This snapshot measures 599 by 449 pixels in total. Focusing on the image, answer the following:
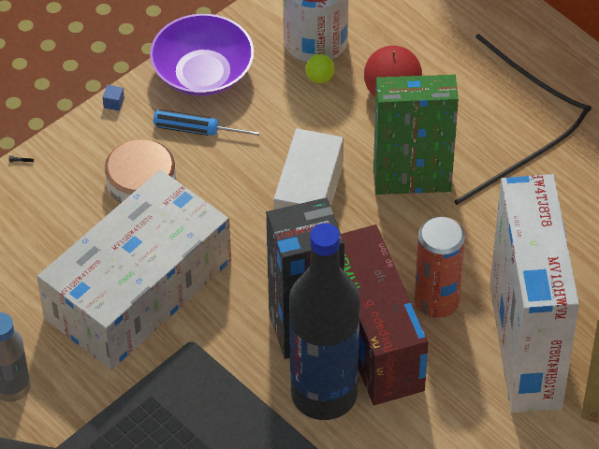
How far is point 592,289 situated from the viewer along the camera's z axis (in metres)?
2.708

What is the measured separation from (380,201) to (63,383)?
0.450 meters

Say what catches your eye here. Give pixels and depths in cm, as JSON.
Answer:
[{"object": "bottle", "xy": [324, 332], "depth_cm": 246.1}, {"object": "can", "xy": [439, 267], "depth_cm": 259.9}]

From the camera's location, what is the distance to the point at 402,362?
8.400 ft

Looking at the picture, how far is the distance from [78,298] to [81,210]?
210mm

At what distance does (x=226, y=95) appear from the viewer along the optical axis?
2.889 meters

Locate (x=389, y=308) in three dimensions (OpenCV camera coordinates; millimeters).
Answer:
(101, 93, 2571)

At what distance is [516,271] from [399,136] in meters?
0.296

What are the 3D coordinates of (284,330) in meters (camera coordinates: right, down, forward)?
(-0.017, 0.120, 2.604)

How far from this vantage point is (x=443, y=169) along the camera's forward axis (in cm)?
275.9

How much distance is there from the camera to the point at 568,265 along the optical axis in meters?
2.472

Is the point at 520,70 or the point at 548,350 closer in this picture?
the point at 548,350

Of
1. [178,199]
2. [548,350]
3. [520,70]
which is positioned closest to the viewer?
[548,350]

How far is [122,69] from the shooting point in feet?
12.166

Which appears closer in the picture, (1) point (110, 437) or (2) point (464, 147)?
(1) point (110, 437)

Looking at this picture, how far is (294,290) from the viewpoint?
2467 millimetres

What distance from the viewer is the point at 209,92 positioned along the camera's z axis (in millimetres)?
2845

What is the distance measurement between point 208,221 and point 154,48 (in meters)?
0.323
